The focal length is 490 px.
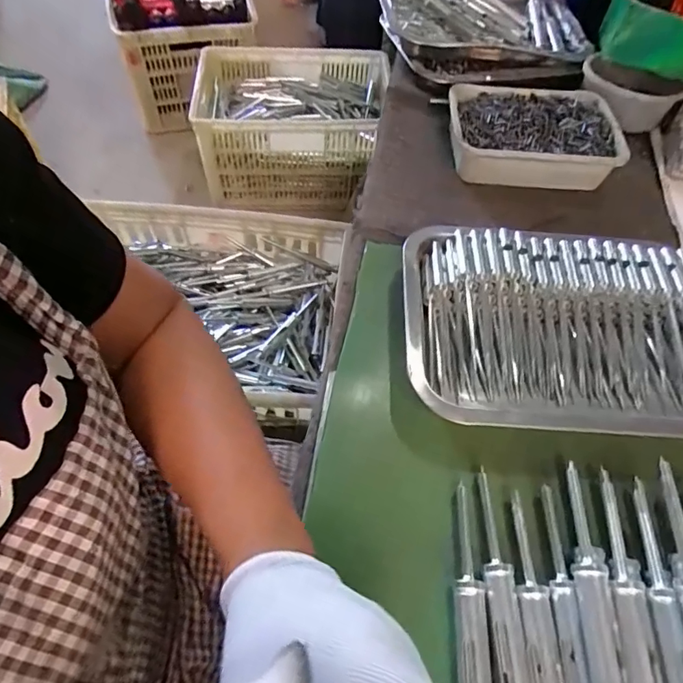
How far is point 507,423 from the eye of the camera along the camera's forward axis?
325mm

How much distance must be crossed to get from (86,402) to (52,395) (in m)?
0.01

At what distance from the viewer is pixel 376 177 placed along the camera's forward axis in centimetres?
50.6

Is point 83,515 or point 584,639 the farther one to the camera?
point 584,639

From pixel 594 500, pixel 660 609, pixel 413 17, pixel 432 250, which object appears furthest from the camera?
pixel 413 17

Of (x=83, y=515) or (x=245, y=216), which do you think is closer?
(x=83, y=515)

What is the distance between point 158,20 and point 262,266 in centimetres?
76.0

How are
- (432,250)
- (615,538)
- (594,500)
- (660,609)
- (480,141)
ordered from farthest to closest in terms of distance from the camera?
(480,141) → (432,250) → (594,500) → (615,538) → (660,609)

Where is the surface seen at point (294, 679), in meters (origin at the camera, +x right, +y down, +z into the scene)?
(-0.016, 0.113, 0.164)

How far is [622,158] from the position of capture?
479mm

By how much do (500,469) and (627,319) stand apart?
0.18 m

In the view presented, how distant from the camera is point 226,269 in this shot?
0.86 meters

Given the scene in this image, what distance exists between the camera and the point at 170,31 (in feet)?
3.84

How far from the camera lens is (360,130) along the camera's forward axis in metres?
1.06

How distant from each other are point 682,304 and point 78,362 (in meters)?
0.43

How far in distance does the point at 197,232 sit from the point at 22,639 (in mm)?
759

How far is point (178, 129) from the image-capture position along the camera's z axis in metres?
1.32

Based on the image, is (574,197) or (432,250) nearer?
(432,250)

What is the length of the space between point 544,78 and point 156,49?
98.5cm

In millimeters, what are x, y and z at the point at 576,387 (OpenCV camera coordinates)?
(183, 36, 380)

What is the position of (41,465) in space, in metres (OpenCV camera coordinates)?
(-0.129, 0.053, 0.210)

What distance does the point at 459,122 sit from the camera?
49.1 cm

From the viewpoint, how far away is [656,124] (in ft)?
1.85
